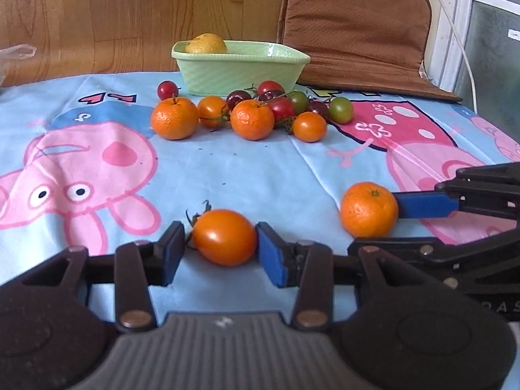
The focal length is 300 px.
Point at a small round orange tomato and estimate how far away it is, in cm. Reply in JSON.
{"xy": [226, 238], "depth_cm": 14.2}
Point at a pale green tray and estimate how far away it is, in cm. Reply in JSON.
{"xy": [248, 63], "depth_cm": 33.0}
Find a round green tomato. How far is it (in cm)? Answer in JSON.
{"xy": [341, 110], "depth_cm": 29.7}
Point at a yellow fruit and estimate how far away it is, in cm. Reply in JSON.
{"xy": [208, 43], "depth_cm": 40.7}
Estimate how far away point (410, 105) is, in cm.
38.5
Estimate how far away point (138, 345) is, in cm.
4.8
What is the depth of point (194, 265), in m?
0.151
